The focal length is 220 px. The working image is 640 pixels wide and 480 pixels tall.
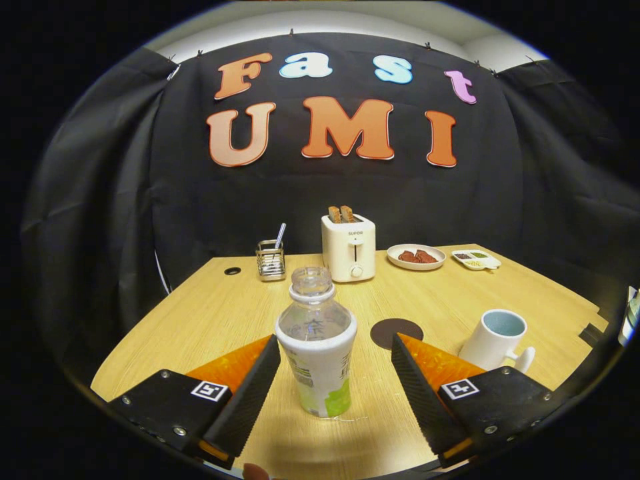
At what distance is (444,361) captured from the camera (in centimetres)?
8.9

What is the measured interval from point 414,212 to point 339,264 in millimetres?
480

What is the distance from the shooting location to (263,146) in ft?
2.312

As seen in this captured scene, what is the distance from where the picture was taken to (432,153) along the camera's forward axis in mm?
741

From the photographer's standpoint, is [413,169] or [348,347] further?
[413,169]

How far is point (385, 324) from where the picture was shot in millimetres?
356

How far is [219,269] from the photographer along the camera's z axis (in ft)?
1.965

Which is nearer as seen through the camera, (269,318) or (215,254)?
(269,318)

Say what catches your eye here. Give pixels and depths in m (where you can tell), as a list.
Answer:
- wire cutlery holder (270, 258)
- white cup (497, 340): 0.174 m
- white toaster (348, 246): 0.495 m
- wooden table (223, 313): 0.396 m
- small divided dish (476, 260): 0.588 m
- dark round coaster (385, 333): 0.332 m

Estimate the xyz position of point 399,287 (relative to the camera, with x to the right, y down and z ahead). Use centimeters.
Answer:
(18.7, 13.0, 48.5)

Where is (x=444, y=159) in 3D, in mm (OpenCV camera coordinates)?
(511, -395, 751)

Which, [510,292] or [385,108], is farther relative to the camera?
[385,108]

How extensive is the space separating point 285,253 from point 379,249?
36.5 cm

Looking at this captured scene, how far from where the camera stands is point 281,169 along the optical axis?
732 mm

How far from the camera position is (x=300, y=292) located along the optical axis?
0.428 ft

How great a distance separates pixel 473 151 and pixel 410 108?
37.0cm

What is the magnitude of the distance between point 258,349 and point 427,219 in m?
0.868

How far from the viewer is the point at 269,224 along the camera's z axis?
786 millimetres
